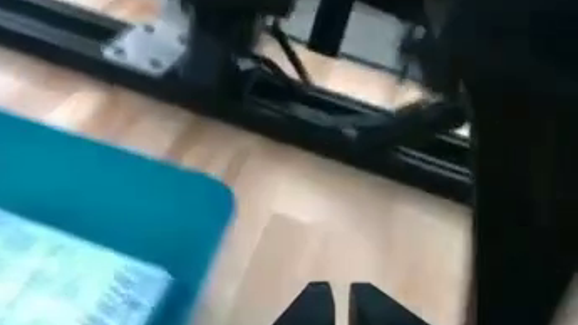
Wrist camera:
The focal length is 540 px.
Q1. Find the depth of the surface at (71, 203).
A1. 28.8 centimetres

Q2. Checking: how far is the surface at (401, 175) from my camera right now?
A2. 42.9 centimetres

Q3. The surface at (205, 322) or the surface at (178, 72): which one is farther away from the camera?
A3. the surface at (178, 72)

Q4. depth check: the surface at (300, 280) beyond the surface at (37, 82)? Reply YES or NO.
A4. NO

